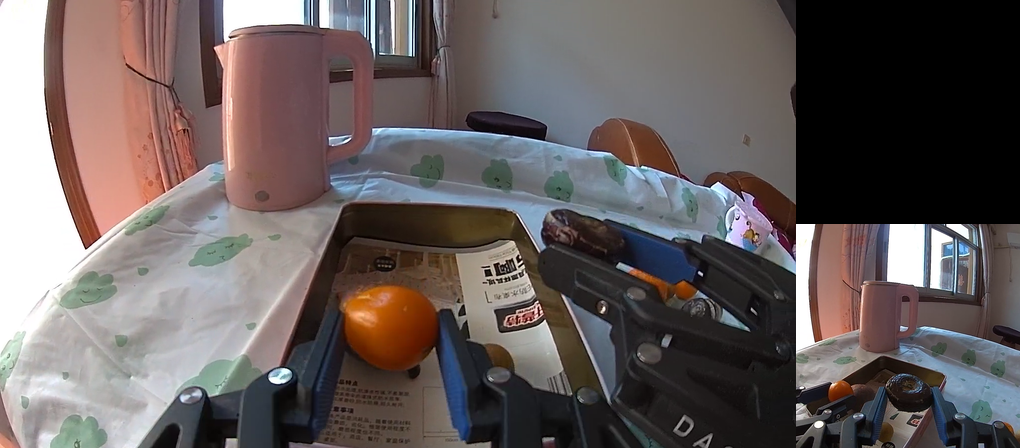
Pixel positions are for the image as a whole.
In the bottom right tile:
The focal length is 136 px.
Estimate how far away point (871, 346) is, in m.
0.410
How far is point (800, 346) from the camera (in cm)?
86.3
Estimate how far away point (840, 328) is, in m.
0.979
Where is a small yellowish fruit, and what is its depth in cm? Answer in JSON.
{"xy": [886, 431], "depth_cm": 15.7}
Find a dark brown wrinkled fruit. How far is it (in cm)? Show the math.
Position in the image: (908, 393)
Edge pixels: (886, 392), (931, 392)
Size in pixels = 931 - 886 = 45 px
True size ≈ 3.7 cm
Depth = focal length * true size / size in pixels = 136 * 3.7 / 45 = 11.2 cm
